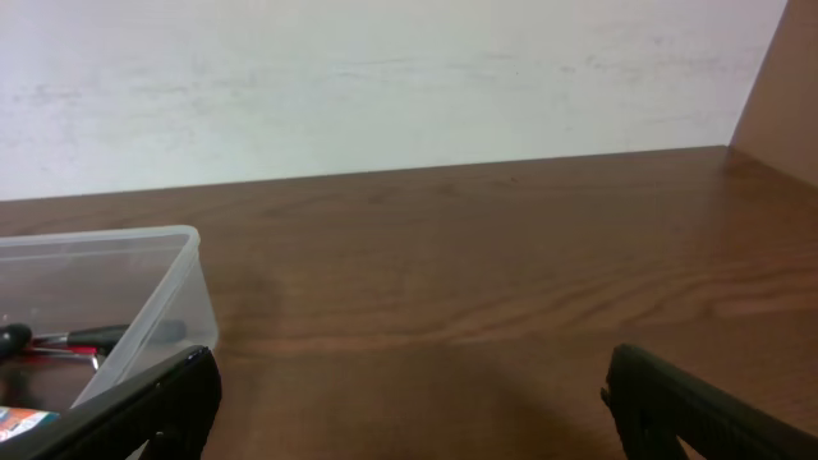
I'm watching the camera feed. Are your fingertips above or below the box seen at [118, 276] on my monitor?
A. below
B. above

A

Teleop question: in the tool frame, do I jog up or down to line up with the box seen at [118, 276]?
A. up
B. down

B

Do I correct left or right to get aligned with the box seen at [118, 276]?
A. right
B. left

B

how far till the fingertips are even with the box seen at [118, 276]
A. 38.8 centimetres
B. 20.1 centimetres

B

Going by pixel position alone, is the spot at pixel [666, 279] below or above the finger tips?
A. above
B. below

A

